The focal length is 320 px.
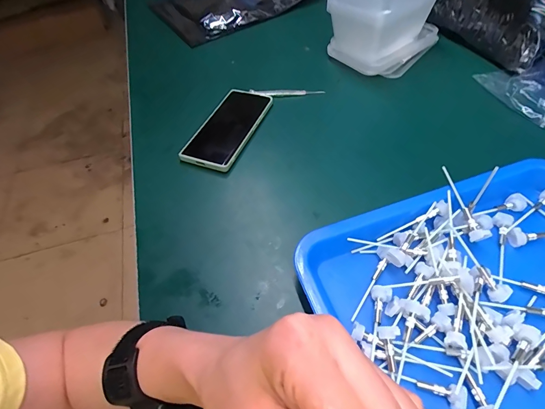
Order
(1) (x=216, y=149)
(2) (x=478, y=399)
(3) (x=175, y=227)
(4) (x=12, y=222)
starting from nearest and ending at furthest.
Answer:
(2) (x=478, y=399)
(3) (x=175, y=227)
(1) (x=216, y=149)
(4) (x=12, y=222)

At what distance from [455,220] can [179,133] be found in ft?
1.158

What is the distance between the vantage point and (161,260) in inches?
13.62

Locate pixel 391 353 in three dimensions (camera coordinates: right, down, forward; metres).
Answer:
(0.098, 0.123, 0.265)

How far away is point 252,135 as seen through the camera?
1.460 feet

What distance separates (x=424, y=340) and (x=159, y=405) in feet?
0.715

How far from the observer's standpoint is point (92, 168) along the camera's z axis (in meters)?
1.061

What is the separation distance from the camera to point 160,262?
0.344 metres

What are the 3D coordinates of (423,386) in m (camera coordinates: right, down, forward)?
(0.121, 0.145, 0.257)

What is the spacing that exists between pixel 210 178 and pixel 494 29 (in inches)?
19.89

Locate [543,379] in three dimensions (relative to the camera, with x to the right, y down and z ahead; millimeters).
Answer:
(219, 141, 260)

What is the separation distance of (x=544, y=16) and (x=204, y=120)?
0.522 metres

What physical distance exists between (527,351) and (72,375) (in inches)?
13.89

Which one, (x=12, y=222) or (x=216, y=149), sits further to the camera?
(x=12, y=222)

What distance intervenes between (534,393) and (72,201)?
1165 millimetres

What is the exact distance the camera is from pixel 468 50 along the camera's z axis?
55.6cm

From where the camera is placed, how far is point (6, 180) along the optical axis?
3.292 ft

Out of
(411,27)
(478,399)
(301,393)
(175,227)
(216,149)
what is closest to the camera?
(301,393)

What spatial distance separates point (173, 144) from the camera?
0.425 m

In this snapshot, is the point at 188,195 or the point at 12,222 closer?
the point at 188,195

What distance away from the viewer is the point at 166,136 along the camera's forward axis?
0.448m

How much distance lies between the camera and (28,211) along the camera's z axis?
3.321 feet

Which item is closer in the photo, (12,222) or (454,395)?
(454,395)
